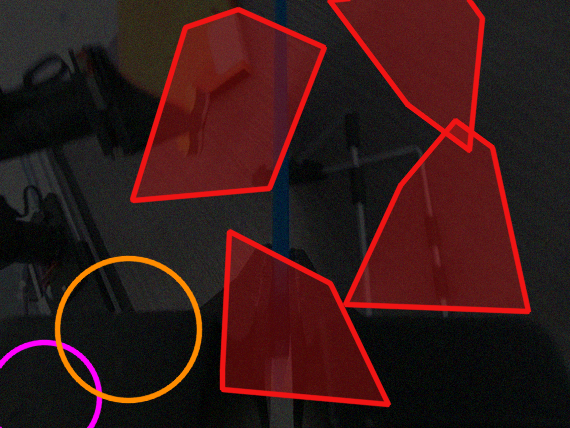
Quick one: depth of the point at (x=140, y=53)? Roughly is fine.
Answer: 599 mm.
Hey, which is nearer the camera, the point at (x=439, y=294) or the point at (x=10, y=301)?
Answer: The point at (x=439, y=294).
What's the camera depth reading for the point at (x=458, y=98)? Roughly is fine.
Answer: 332 mm.
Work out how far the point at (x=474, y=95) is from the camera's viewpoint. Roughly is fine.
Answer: 326 mm.
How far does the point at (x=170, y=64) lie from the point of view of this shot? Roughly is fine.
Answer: 543 mm.
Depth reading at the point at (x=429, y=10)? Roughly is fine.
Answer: 364 mm.
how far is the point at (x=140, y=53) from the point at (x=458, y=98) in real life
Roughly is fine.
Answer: 485 mm.
